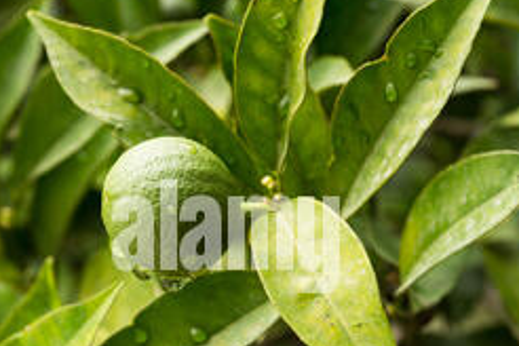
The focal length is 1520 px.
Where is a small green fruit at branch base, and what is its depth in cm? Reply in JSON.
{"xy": [169, 207], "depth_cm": 35.4}
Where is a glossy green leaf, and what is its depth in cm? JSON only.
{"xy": [406, 87], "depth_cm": 37.8}
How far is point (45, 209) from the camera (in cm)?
50.0
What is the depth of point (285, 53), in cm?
37.7
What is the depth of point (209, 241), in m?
0.378
